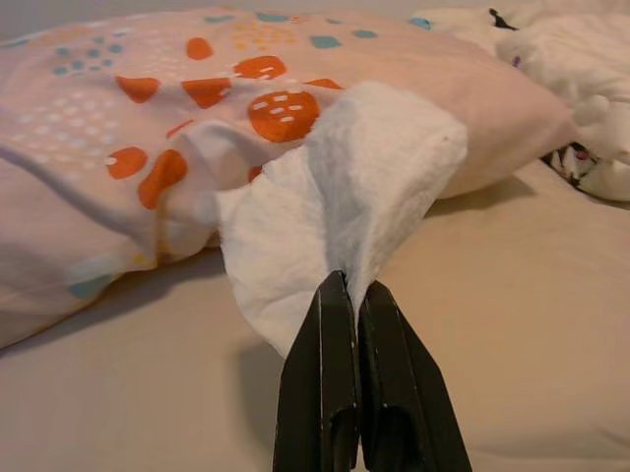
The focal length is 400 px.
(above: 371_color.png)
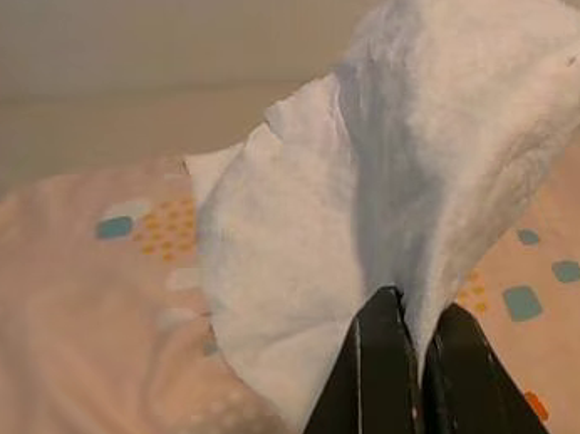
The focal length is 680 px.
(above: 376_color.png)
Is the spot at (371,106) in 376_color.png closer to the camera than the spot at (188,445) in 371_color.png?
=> yes
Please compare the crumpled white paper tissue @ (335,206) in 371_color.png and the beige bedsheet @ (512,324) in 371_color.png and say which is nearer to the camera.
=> the crumpled white paper tissue
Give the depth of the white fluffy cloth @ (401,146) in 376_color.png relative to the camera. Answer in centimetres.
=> 11.7 centimetres
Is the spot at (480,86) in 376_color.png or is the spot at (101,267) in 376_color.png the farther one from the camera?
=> the spot at (101,267) in 376_color.png
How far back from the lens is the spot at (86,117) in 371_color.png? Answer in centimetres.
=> 26.1 centimetres
